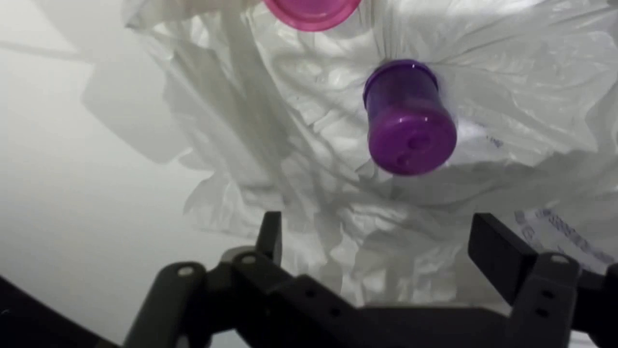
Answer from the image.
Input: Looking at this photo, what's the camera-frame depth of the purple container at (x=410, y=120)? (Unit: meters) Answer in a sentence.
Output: From the lens, the purple container at (x=410, y=120) is about 0.178 m away.
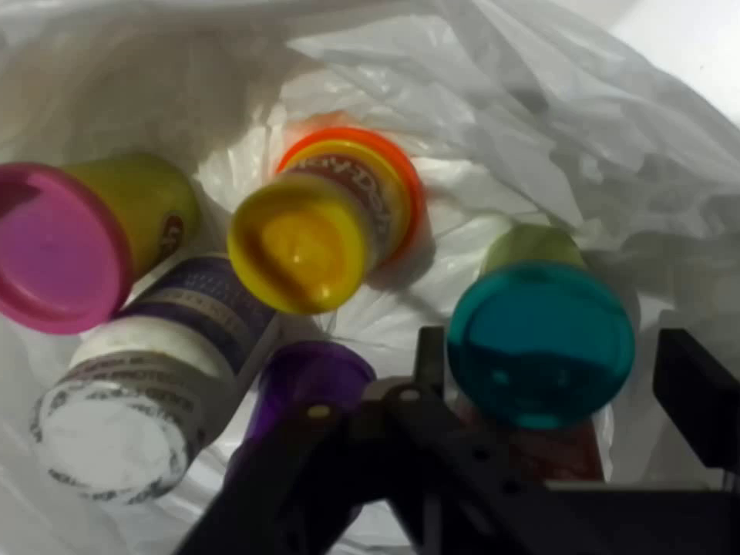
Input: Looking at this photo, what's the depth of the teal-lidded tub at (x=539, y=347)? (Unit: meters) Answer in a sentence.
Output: From the lens, the teal-lidded tub at (x=539, y=347) is about 0.150 m away.
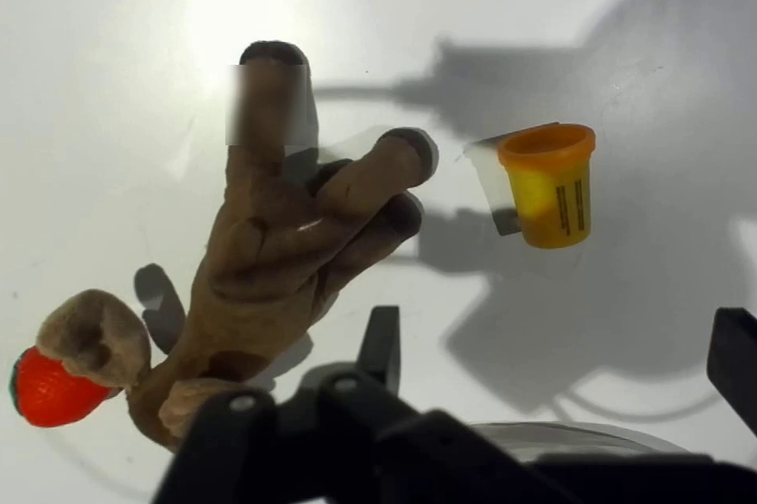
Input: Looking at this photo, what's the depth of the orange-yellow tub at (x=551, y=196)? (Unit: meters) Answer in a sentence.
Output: From the lens, the orange-yellow tub at (x=551, y=196) is about 0.296 m away.
